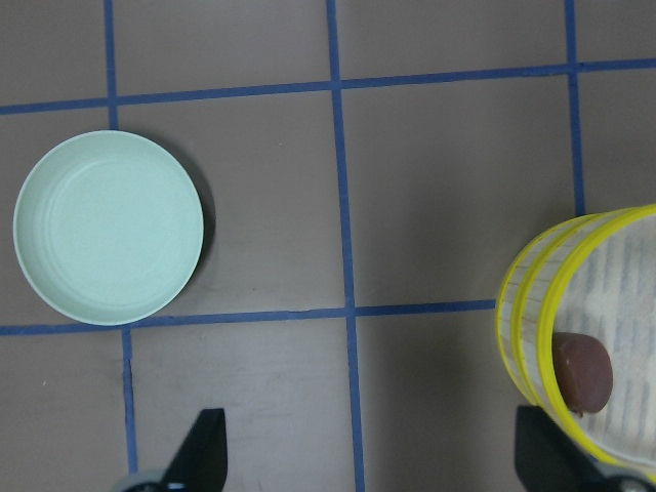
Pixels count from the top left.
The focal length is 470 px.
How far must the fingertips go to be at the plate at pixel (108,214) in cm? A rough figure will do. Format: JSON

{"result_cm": 44}

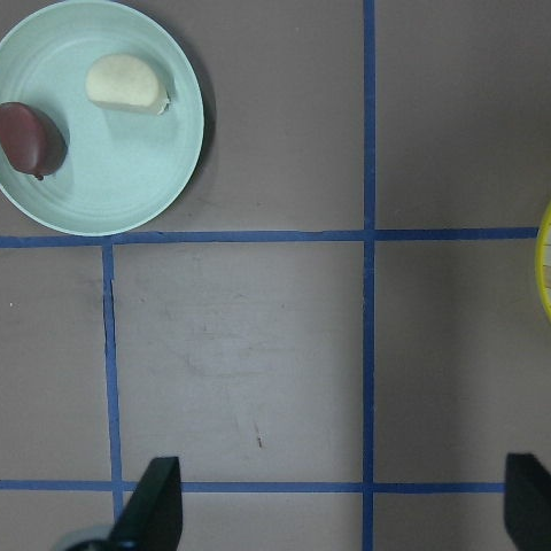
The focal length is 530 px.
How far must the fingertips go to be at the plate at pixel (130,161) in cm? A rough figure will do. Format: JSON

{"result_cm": 39}

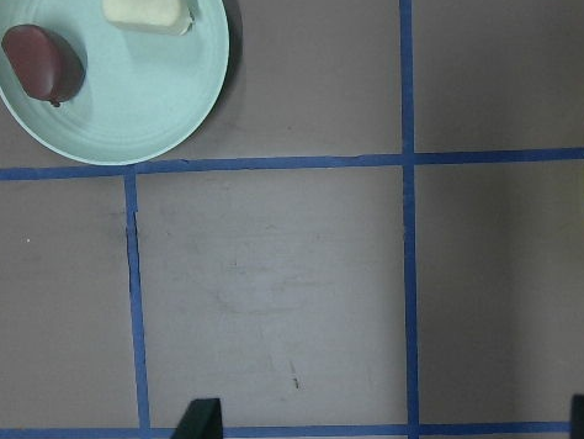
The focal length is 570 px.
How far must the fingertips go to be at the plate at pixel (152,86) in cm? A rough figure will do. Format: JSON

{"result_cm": 40}

